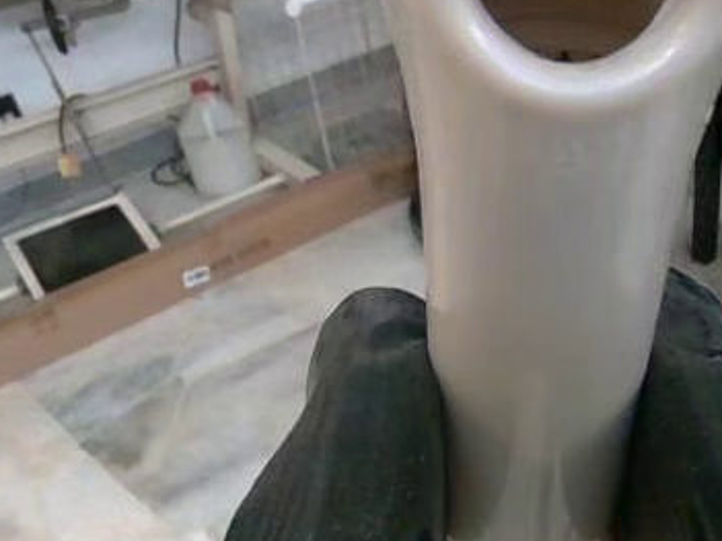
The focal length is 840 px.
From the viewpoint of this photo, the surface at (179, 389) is 132.4 centimetres away.
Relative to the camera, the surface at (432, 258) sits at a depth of 7.5 centimetres.
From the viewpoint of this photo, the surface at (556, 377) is 7.1 centimetres away.
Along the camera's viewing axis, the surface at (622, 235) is 6.3 centimetres out.
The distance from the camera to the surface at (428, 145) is 6.4 centimetres.
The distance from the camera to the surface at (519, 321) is 6.8 centimetres.
